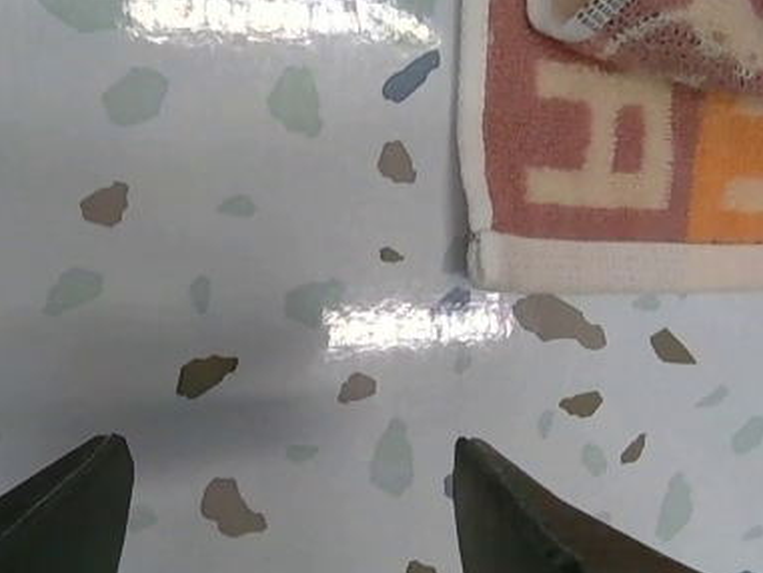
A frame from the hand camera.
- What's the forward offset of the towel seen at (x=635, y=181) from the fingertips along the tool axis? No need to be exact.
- approximately 3 in
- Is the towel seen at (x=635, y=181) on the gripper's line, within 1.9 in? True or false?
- false
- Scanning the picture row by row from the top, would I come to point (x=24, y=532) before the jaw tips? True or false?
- false
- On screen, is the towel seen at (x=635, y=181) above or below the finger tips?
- above
